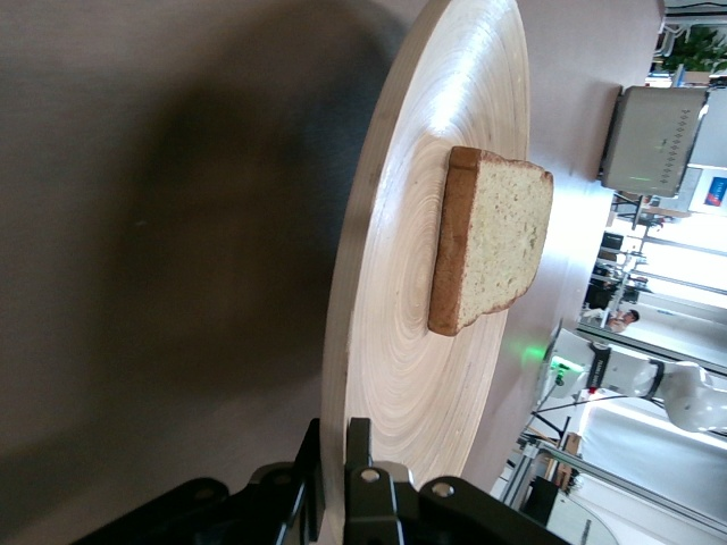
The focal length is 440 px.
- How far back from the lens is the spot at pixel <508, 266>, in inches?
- around 12.0 inches
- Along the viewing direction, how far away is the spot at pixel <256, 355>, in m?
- around 0.206 metres
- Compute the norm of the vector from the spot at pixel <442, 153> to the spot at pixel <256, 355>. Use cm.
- around 14.3 centimetres
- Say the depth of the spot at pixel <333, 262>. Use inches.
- around 9.5 inches
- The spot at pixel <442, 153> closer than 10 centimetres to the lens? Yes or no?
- no
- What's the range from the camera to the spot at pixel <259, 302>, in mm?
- around 200 millimetres
